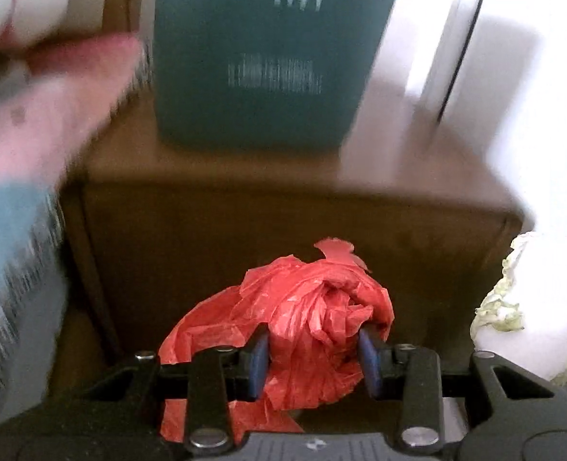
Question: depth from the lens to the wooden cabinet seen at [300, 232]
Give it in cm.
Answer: 31.5 cm

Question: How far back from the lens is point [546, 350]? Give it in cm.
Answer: 14.8 cm

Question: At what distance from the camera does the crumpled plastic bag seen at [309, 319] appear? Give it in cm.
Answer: 12.7 cm

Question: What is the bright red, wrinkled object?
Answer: It is a crumpled plastic bag.

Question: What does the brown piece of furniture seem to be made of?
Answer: It seems to be made of wood.

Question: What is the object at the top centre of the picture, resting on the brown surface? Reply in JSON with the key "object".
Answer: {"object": "dark green bin"}

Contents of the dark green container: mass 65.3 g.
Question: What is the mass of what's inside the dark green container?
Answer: The contents of the dark green container have a mass of 65.3 g.

